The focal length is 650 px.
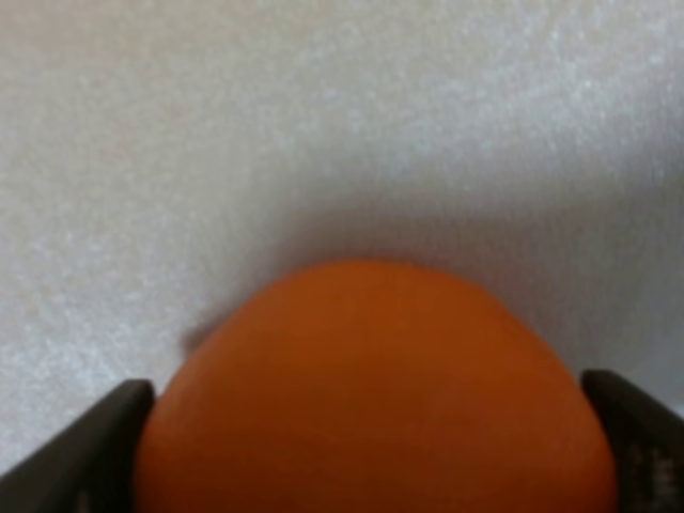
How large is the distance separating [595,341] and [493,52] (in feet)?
0.198

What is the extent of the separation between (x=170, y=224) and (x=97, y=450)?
4.4 cm

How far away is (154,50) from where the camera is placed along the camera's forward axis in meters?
0.102

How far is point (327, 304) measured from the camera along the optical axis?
90mm

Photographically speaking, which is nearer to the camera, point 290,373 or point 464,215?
point 290,373

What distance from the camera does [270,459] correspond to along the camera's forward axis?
0.077 meters

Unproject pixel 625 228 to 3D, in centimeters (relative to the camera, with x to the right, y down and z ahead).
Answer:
(4.9, -0.5, 11.5)

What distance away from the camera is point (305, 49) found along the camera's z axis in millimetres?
101

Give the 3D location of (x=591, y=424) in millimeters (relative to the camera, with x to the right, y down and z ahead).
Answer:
(34, 23, 90)

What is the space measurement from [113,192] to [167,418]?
4.5cm

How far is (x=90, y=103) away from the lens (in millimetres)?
106

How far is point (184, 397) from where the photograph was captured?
87mm

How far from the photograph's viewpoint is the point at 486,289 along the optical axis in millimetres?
121

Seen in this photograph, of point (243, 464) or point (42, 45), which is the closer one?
point (243, 464)

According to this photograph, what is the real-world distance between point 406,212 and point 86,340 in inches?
2.70

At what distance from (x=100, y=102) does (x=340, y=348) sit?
0.191 feet

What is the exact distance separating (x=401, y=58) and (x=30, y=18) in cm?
5.7

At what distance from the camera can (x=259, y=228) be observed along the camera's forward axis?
0.116 metres

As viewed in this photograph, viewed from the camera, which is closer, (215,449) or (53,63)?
(215,449)

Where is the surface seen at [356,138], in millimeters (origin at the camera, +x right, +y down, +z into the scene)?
(2, -20, 108)

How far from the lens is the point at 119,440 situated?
0.091 metres
